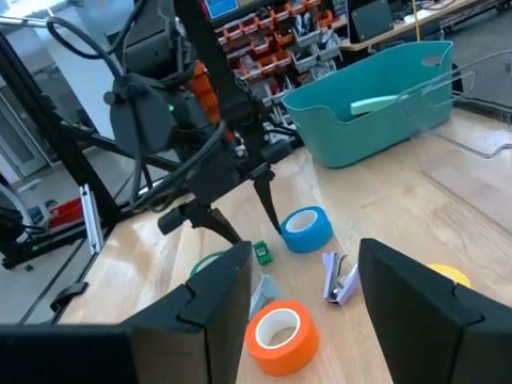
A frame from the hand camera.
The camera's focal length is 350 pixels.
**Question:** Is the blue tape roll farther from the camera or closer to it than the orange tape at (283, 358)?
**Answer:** Farther

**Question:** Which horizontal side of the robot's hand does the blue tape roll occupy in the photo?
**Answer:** Right

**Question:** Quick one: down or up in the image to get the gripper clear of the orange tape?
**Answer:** Up

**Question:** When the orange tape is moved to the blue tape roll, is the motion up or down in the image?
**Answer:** Up

